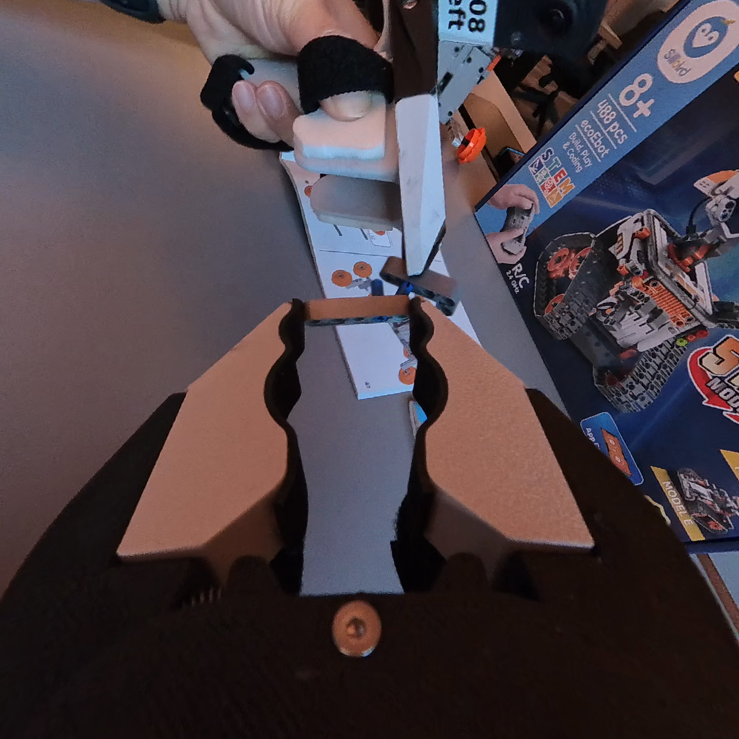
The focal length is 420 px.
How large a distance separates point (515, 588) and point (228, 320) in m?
0.19

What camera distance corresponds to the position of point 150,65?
0.26 meters

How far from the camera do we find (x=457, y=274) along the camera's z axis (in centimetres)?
34.7

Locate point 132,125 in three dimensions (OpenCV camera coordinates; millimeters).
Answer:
(-141, -145, 235)

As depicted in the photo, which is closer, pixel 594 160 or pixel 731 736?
pixel 731 736

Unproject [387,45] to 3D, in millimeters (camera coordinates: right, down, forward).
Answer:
(8, -139, 169)

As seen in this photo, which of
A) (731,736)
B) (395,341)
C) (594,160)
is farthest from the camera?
(594,160)

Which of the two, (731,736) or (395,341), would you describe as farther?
(395,341)

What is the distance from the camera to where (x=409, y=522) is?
223mm

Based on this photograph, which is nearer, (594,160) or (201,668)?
(201,668)

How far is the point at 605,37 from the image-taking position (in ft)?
6.62

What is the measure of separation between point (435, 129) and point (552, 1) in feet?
0.36

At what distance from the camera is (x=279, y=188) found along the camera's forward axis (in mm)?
278

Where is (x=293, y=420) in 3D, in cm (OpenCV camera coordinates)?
(-3.9, 2.5, 21.4)

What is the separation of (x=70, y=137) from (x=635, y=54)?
368 mm

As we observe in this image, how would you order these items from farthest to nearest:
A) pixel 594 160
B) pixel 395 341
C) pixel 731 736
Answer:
1. pixel 594 160
2. pixel 395 341
3. pixel 731 736

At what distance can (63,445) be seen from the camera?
159mm

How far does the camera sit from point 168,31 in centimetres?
28.5

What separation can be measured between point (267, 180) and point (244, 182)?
0.061 feet

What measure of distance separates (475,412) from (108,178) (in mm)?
232

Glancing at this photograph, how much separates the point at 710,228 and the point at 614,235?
56mm

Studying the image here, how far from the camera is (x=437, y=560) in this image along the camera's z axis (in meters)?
0.22

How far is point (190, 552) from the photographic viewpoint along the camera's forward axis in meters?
0.06
